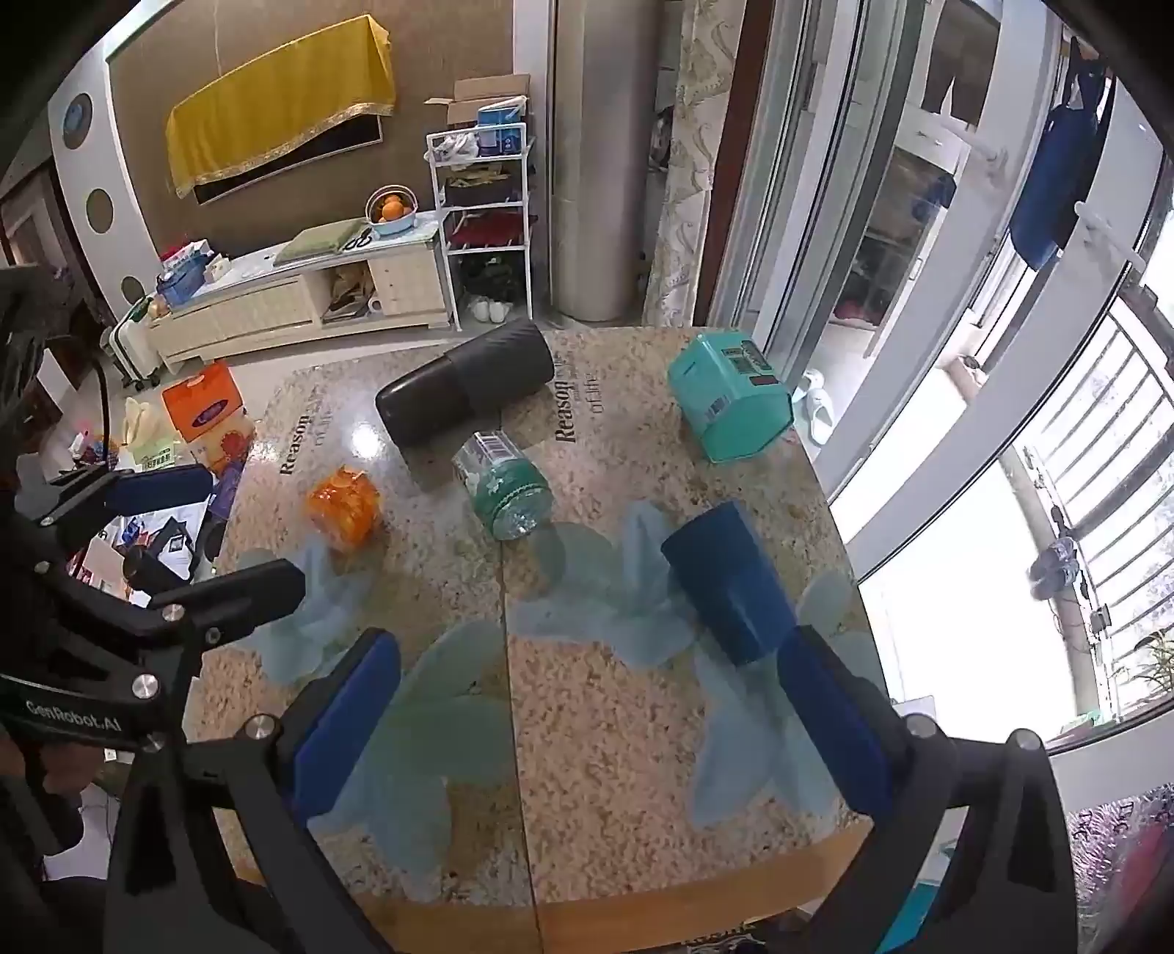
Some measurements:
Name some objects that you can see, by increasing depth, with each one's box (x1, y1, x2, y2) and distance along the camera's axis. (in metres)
1. blue cup: [661, 501, 797, 666], 0.319 m
2. orange plastic package: [306, 465, 379, 552], 0.337 m
3. green glass jar: [453, 432, 553, 541], 0.340 m
4. teal green box: [668, 331, 793, 462], 0.366 m
5. black cylindrical bottle: [375, 318, 554, 447], 0.414 m
6. fruit bowl: [365, 185, 418, 237], 1.284 m
7. white slipper: [804, 388, 835, 447], 1.525 m

